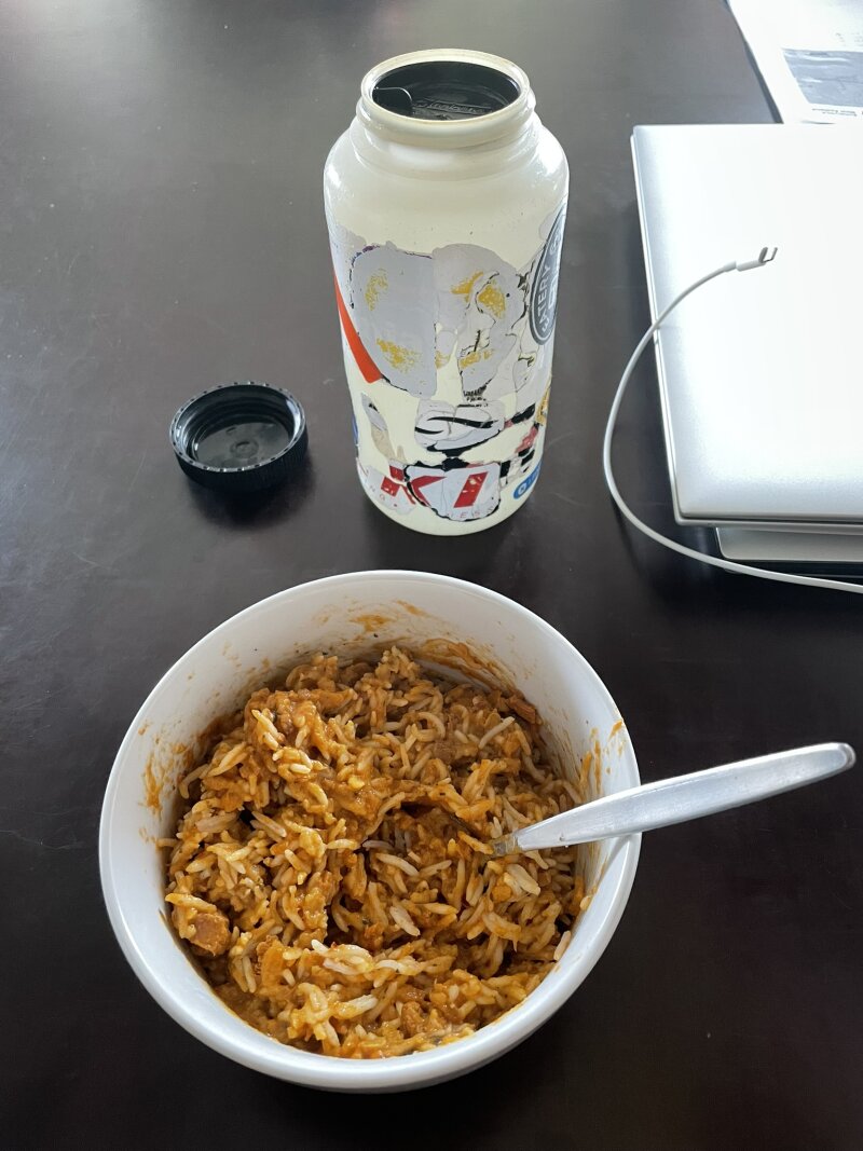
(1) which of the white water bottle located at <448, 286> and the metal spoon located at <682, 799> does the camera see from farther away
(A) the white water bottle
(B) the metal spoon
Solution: A
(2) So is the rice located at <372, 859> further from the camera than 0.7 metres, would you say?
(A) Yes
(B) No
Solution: B
